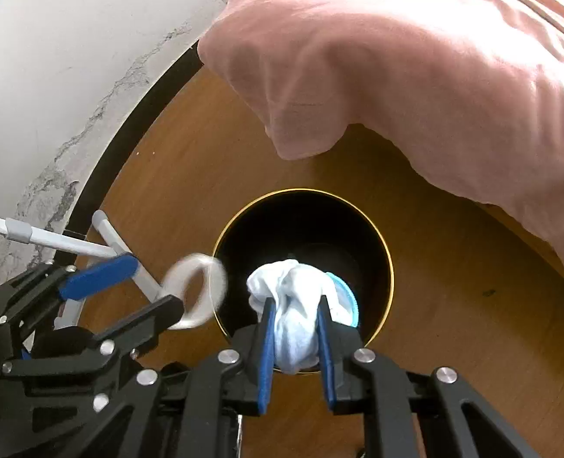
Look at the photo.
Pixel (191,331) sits 61cm from the camera.
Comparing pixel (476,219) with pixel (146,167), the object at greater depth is pixel (146,167).
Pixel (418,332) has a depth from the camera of 46cm.
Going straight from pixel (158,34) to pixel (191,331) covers 93cm.
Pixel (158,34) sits 64cm from the camera.
